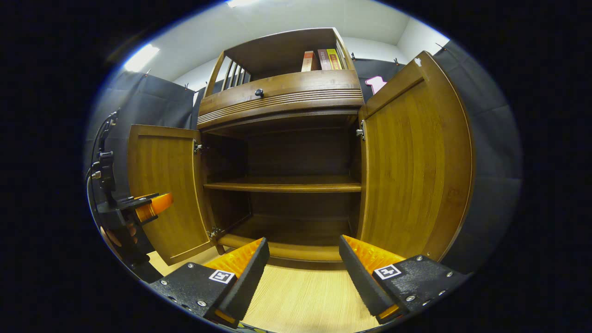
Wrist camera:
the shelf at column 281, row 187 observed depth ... 43.4 centimeters
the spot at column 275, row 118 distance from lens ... 40.0 centimeters
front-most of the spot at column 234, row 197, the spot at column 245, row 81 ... the spot at column 234, row 197
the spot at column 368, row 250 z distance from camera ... 9.9 centimeters
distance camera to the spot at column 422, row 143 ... 11.5 centimeters
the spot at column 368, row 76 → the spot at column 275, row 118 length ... 89.6 centimeters
